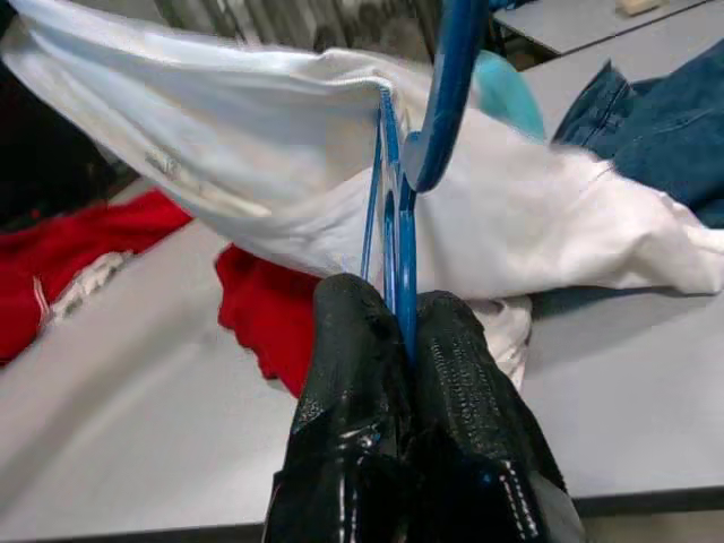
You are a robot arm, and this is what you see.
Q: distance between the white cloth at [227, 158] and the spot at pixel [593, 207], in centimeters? about 19.6 centimeters
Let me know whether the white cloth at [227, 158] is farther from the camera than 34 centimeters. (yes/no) no
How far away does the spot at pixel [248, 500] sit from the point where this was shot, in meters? about 0.255 meters
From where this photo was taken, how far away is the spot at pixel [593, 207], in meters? about 0.242 meters
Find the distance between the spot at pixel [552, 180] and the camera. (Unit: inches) about 9.7 inches
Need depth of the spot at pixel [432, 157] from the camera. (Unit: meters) about 0.065 meters
